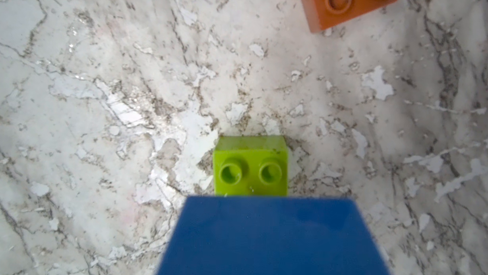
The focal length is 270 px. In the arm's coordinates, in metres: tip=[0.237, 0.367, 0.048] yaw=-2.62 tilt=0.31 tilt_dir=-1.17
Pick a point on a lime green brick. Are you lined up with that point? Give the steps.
Lime green brick: at (250, 158)
Going straight down, the gripper lands at: (254, 200)
Offset right in the picture ≈ -0.002 m
Offset up in the picture ≈ 0.028 m
Picture right, in the arm's axes = (cos(yaw), sin(yaw)) = (cos(-2.62), sin(-2.62)) = (-0.867, -0.498)
Picture up, in the arm's axes = (-sin(yaw), cos(yaw)) = (0.498, -0.867)
Move = offset right * picture right + offset up * picture up = -0.002 * (-0.867, -0.498) + 0.028 * (0.498, -0.867) = (0.016, -0.023) m
Target = tip + move = (0.237, 0.367) + (0.016, -0.023) = (0.253, 0.344) m
Distance to move = sqrt(0.016^2 + (-0.023)^2) = 0.028 m
Lined up (within 0.02 m)? 0.028 >= 0.02, so no
